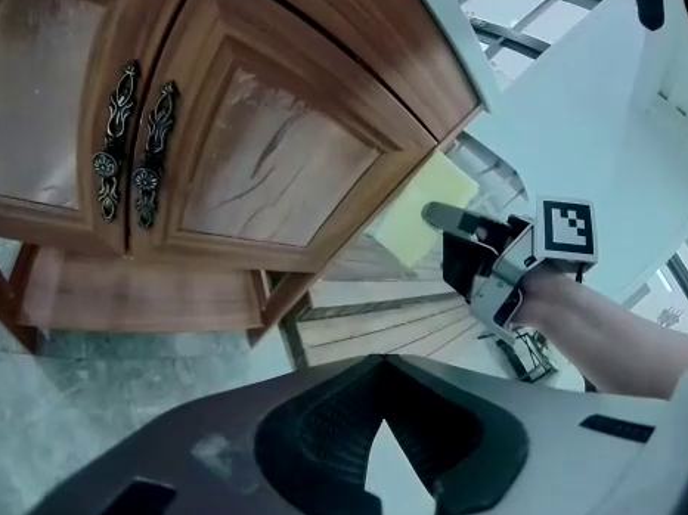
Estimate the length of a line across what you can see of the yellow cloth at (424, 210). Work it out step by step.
True size ≈ 13.9 cm
Edge pixels: (390, 250), (460, 169)
Apparent size = sqrt((460 - 390)^2 + (250 - 169)^2) = 107 px
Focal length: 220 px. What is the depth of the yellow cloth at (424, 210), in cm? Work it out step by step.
Depth = focal length * true size / apparent size = 220 * 13.9 / 107 = 28.6 cm
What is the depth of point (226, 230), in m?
0.232
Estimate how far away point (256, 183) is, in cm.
20.6
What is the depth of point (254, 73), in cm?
12.7
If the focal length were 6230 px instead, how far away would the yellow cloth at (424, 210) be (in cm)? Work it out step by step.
Depth = focal length * true size / apparent size = 6230 * 13.9 / 107 = 809.3 cm
